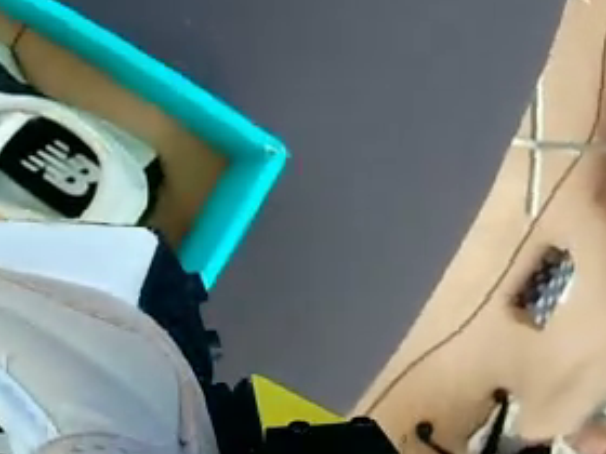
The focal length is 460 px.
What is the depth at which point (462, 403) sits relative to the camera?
148.5cm

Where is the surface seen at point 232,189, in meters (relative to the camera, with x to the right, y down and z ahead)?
(-0.046, -0.025, 0.299)

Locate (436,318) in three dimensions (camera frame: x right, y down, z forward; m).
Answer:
(0.424, 0.286, 1.379)

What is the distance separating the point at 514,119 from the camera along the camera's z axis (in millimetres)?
448

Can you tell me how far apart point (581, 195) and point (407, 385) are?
945mm

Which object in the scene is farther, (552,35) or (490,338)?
(490,338)

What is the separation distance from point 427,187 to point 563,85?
4.506 feet

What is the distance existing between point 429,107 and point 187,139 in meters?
0.228

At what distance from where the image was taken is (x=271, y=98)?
373 mm

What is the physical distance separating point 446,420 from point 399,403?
0.819ft

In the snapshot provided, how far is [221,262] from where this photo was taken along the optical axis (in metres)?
0.241

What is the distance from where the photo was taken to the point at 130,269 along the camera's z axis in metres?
0.103

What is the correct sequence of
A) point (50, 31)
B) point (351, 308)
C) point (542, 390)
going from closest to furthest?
1. point (50, 31)
2. point (351, 308)
3. point (542, 390)

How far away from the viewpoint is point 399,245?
42.9 cm

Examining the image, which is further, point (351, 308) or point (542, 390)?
point (542, 390)

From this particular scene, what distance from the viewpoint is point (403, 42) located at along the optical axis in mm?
399

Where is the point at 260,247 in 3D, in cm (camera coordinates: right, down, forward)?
(-3.6, 1.8, 39.1)

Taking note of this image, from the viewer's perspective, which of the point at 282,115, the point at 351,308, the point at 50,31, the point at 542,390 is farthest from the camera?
the point at 542,390

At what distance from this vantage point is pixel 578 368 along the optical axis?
67.13 inches

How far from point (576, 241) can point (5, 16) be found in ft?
5.965

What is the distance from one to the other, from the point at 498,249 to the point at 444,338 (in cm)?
33.2

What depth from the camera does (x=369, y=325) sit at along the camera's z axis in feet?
1.427
